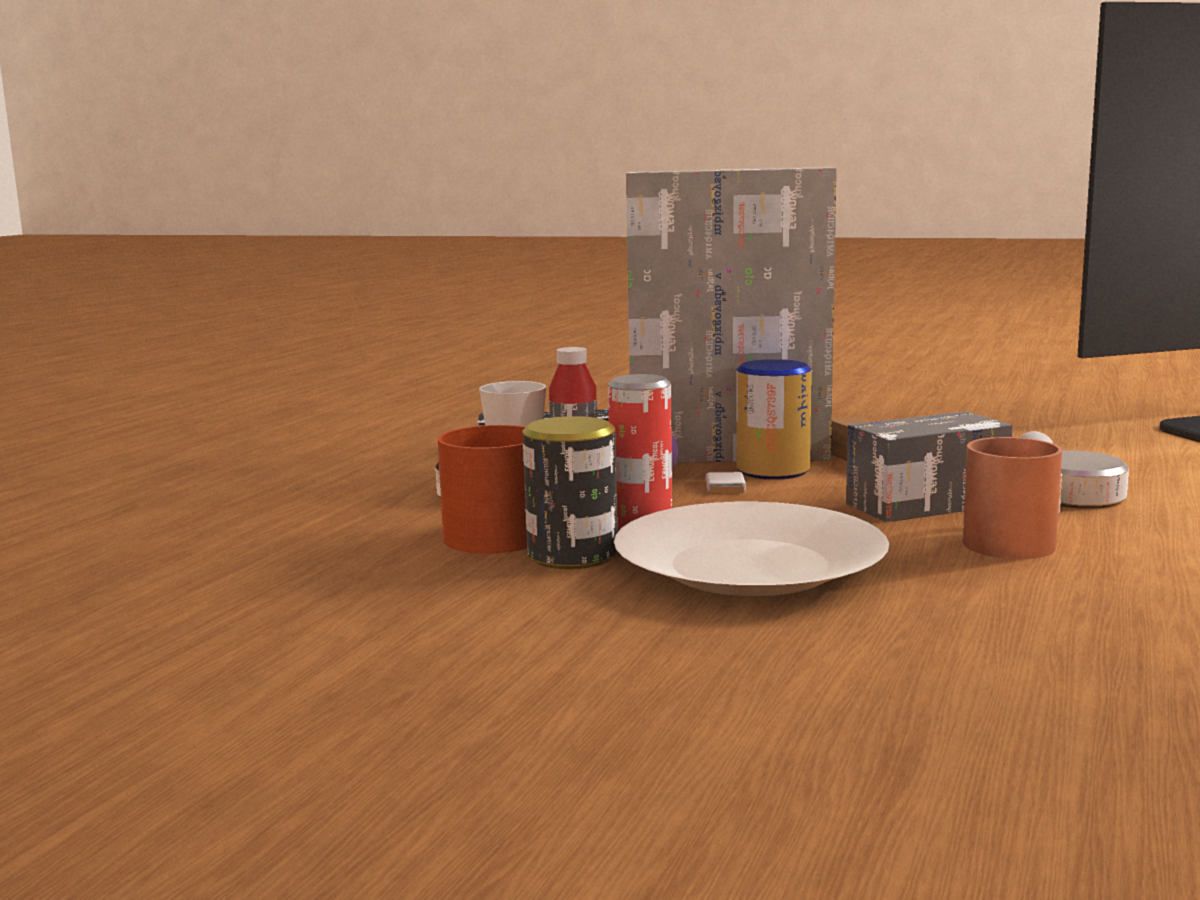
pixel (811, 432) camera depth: 1.3m.
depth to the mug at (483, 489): 1.0m.
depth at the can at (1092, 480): 1.1m.
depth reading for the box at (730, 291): 1.3m.
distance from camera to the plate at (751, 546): 1.0m.
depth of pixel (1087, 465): 1.1m.
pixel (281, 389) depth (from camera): 1.8m.
